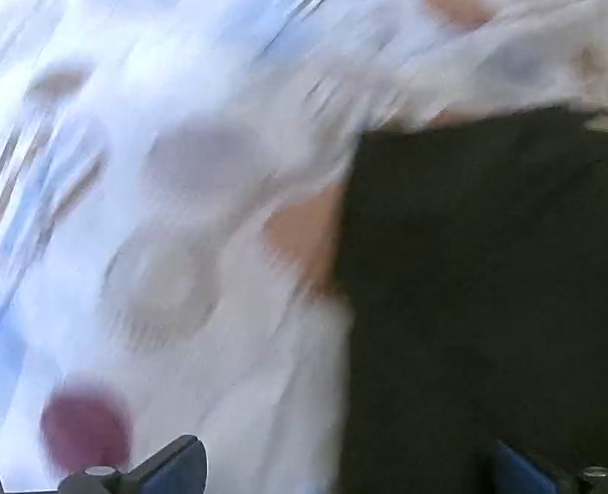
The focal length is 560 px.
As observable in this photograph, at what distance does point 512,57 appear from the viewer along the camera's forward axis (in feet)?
1.252

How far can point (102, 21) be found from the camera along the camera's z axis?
0.300m

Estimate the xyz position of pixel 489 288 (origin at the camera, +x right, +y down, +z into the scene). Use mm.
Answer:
(77, 16, 221)

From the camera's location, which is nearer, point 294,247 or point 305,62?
point 294,247

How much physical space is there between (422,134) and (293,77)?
8.4 cm

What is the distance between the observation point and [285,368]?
0.625ft

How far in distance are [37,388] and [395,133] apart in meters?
0.225

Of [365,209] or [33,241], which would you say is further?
[365,209]

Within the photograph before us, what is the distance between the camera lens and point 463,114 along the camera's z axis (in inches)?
13.67

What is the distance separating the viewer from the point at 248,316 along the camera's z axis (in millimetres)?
207

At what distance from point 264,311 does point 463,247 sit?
0.095 m

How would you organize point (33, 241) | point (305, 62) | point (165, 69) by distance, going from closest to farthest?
point (33, 241), point (165, 69), point (305, 62)

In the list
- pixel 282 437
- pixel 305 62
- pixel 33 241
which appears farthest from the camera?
pixel 305 62

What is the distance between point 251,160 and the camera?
265 mm

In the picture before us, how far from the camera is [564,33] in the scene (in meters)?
0.402

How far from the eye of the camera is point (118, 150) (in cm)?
24.8

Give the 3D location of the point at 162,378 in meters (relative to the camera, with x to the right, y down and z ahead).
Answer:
(-0.051, 0.046, 0.189)

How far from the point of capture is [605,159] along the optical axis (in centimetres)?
31.1

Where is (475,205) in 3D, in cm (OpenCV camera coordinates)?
(8.4, -2.2, 26.6)

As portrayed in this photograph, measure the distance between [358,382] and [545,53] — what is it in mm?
335

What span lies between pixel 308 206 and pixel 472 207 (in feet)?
0.266

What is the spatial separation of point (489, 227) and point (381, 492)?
14.4cm

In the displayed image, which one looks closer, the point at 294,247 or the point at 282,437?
the point at 282,437
